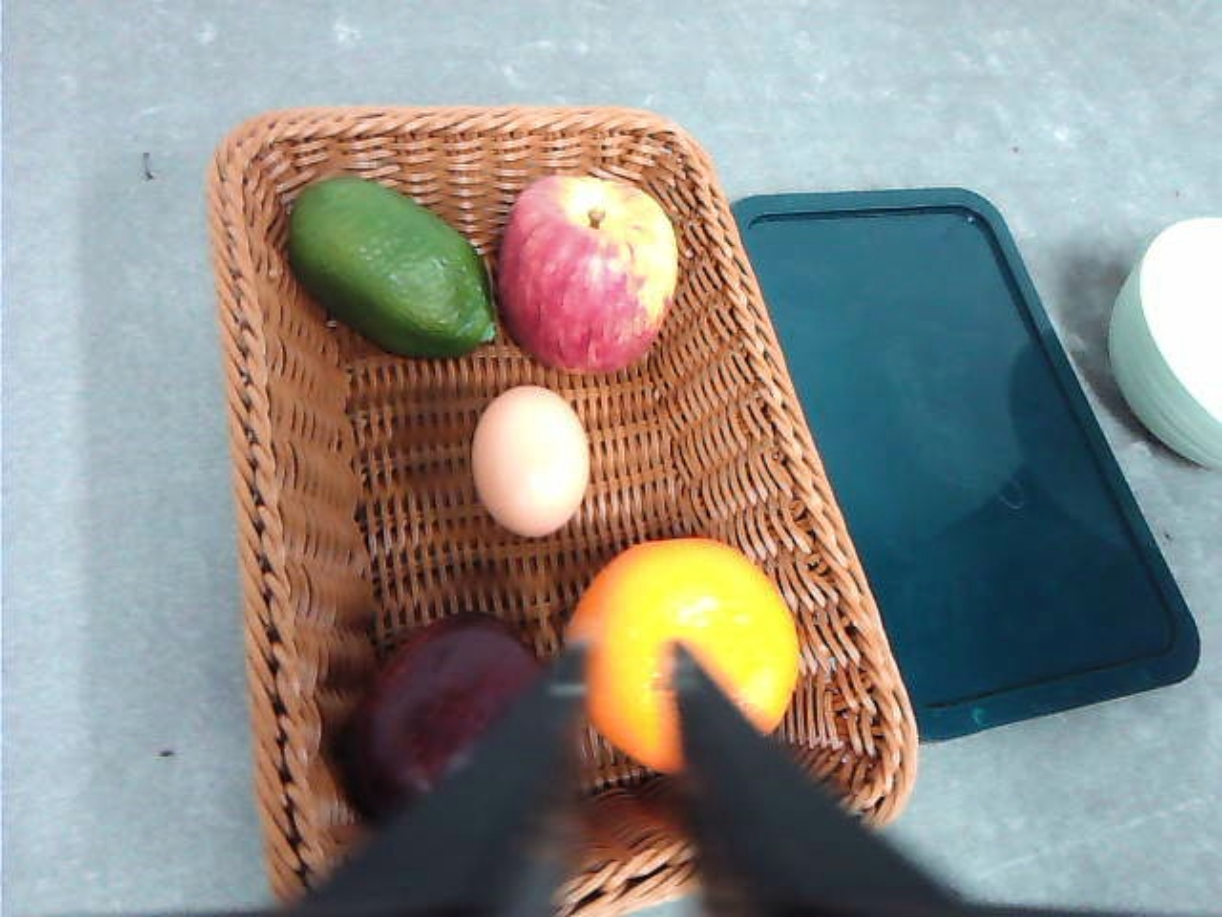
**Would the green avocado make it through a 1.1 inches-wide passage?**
no

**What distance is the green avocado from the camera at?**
roughly 12.5 inches

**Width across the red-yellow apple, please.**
roughly 2.7 inches

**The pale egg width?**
roughly 1.7 inches

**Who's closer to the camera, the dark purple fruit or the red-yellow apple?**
the dark purple fruit

